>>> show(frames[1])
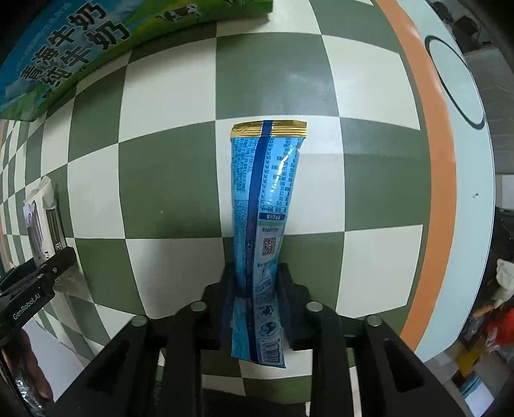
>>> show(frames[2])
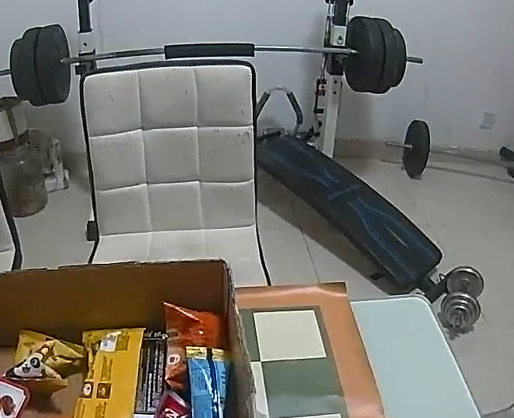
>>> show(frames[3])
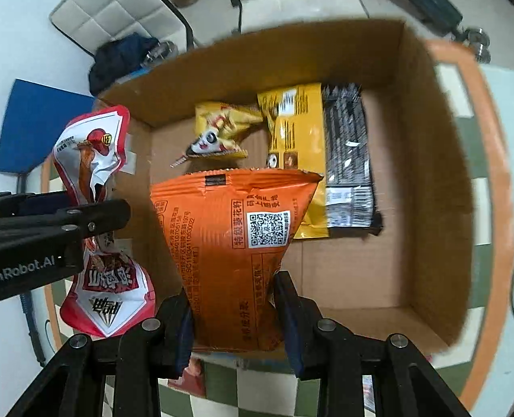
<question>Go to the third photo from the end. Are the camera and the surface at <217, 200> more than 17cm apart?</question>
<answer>No.</answer>
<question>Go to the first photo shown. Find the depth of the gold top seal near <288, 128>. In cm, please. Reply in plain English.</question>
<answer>Roughly 9.9cm.</answer>
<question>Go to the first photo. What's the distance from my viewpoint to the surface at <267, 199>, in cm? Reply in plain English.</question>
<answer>Maybe 9.7cm.</answer>
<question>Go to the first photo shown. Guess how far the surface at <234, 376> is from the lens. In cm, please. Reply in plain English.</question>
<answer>About 14.7cm from the camera.</answer>
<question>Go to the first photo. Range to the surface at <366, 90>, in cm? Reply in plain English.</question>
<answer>Roughly 9.6cm.</answer>
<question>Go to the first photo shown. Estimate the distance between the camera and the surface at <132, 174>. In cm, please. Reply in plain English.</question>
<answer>It's about 11.4cm away.</answer>
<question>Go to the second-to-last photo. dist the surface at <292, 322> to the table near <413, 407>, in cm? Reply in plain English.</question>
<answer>The distance is about 17.5cm.</answer>
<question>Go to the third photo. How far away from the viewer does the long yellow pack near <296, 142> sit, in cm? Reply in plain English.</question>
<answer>Estimated at 21.8cm.</answer>
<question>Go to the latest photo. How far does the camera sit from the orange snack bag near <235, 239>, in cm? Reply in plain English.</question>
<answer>That's 8.6cm.</answer>
